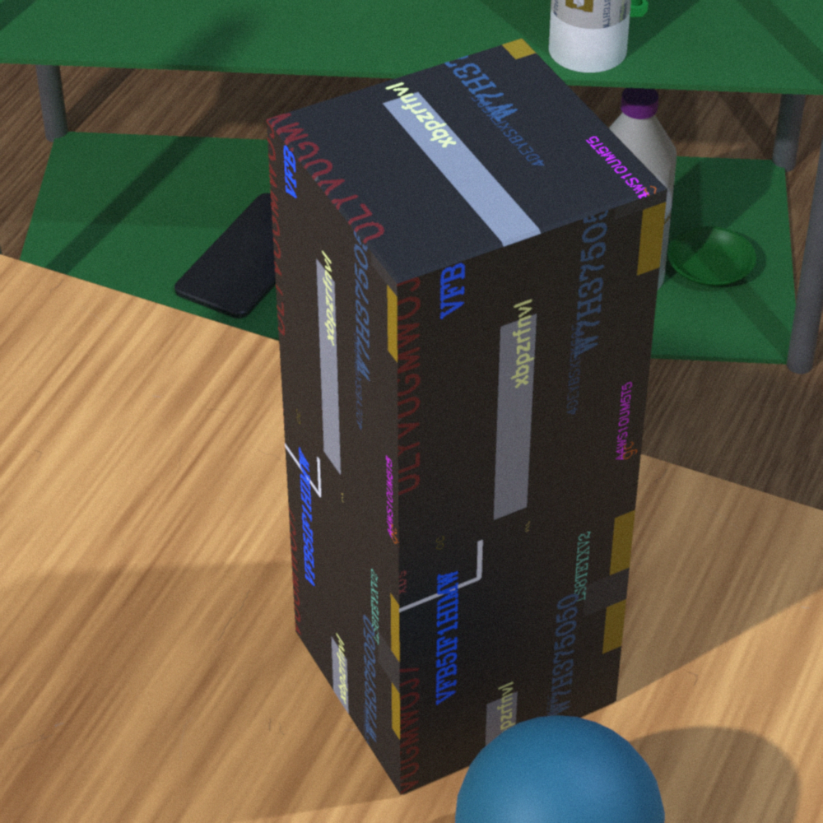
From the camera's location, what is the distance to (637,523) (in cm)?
73.2

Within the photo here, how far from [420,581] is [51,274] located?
0.909ft

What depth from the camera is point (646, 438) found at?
185.4 cm

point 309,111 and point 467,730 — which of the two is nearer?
point 309,111

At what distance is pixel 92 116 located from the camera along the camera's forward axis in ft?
7.09

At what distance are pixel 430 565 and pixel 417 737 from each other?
0.07 m

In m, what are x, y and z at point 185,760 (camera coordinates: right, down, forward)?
(-0.066, 0.102, 0.665)

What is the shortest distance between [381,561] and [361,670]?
62mm

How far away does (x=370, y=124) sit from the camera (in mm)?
559

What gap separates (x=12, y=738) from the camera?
67.1cm

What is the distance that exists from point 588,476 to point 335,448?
0.221ft

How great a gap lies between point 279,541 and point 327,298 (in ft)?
0.58

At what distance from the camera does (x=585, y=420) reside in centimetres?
58.4

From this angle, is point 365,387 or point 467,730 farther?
point 467,730

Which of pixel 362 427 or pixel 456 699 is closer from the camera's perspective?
pixel 362 427

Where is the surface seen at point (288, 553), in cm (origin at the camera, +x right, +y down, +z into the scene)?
(-3.9, 4.5, 72.3)

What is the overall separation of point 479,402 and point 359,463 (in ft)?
0.14

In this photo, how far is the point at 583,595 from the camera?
635 mm

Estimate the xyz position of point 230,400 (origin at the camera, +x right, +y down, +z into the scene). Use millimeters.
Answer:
(-62, -4, 773)

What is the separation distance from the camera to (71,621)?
0.70 meters

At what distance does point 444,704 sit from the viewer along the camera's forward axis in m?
0.64
